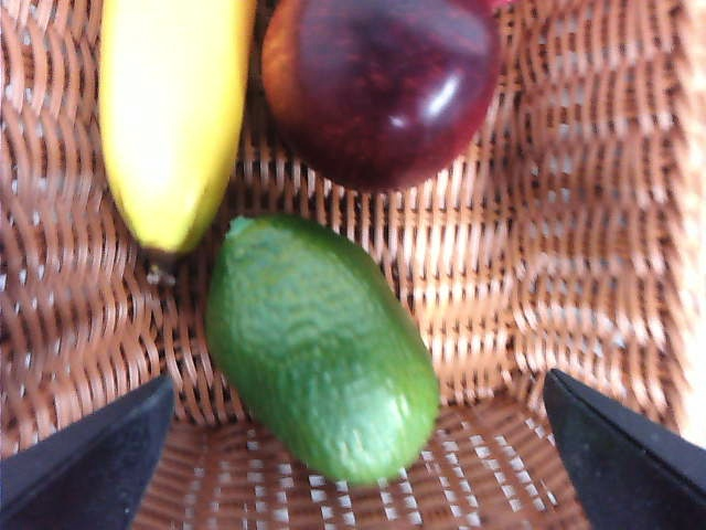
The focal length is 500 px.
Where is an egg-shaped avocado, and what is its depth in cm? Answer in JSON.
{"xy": [320, 348], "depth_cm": 12.9}
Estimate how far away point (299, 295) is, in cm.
13.3
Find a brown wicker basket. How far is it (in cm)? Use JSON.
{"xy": [574, 221], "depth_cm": 16.7}
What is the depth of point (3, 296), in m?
0.120
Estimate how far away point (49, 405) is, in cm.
13.3
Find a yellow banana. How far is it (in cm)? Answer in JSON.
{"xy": [172, 110], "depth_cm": 13.4}
